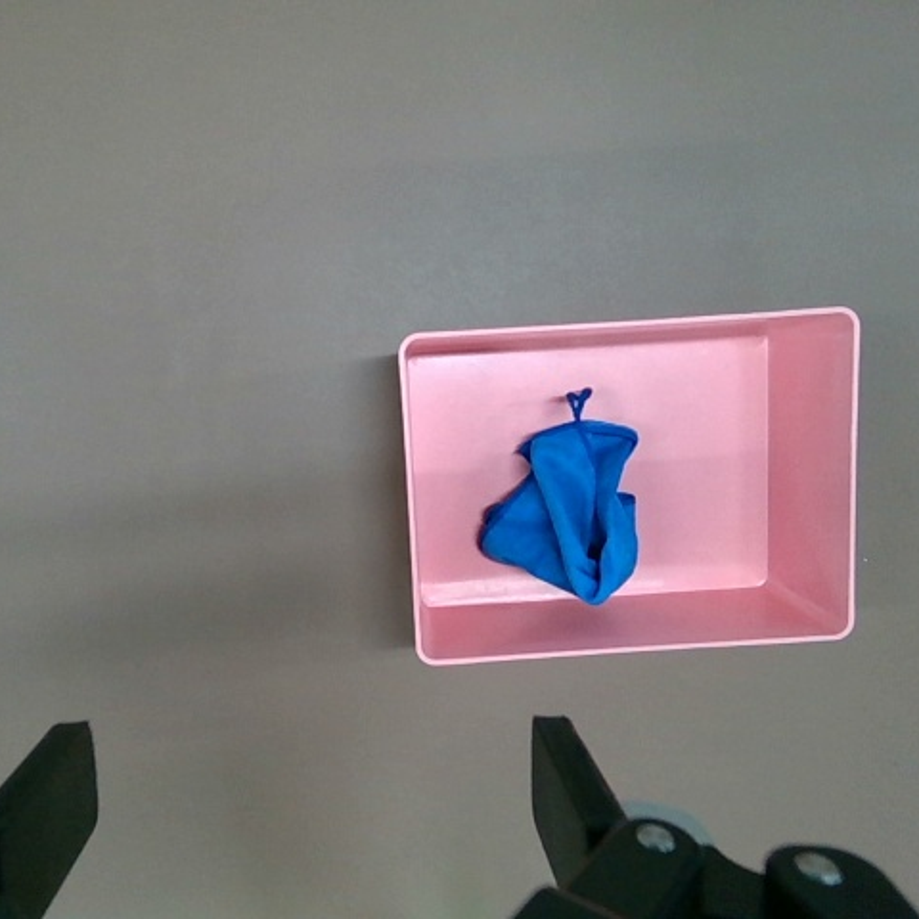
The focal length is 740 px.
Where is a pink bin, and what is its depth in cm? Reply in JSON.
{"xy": [427, 479], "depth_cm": 62.3}
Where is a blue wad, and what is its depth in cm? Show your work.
Pixel: (569, 517)
Edges: (539, 579), (621, 425)
Span in the image = √((621 − 539)² + (579 − 425)²) = 174 px
Physical span ≈ 14.0 cm
Distance from the camera = focal length × physical span ÷ span in the image = 740 × 14.0 ÷ 174 = 59.5 cm
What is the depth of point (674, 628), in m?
0.57
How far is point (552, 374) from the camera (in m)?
0.61
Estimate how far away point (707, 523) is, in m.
0.62
